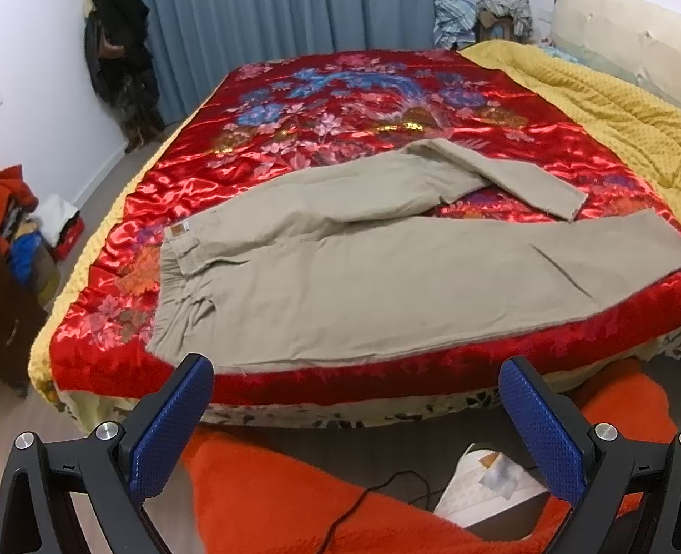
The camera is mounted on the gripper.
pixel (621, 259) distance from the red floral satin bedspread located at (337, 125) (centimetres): 73.4
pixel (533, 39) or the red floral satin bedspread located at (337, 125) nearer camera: red floral satin bedspread located at (337, 125)
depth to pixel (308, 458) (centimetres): 74.8
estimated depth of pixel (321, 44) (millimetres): 2118
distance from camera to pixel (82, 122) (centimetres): 172.2
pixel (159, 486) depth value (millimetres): 68
